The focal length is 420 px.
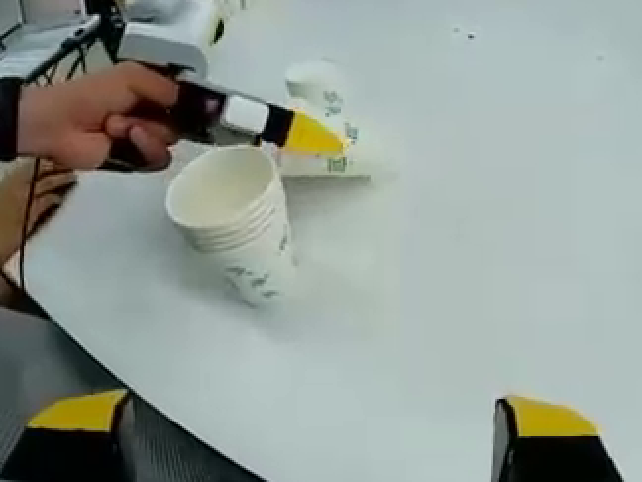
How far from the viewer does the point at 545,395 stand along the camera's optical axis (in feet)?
0.739

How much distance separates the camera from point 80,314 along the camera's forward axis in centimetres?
33.5

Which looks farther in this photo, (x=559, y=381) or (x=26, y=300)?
(x=26, y=300)

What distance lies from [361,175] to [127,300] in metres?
0.241

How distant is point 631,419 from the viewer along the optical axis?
196mm

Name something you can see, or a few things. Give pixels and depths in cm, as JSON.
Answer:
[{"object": "single cup", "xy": [318, 88], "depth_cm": 35.9}]

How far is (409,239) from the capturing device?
0.328 metres

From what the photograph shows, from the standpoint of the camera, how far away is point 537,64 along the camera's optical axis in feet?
1.519

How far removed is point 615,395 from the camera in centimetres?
21.0

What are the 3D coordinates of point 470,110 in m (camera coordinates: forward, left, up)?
(0.423, -0.167, 0.142)

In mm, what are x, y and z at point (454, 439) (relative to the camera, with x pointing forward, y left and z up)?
(223, -81, -122)

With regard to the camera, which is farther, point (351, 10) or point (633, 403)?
point (351, 10)

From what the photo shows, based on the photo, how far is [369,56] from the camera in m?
0.540

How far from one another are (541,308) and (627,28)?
1.992 ft

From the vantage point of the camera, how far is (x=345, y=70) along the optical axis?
0.524 metres

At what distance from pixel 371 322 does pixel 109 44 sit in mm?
680

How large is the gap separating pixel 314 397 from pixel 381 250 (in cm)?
12.6

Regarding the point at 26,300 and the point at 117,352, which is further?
the point at 26,300
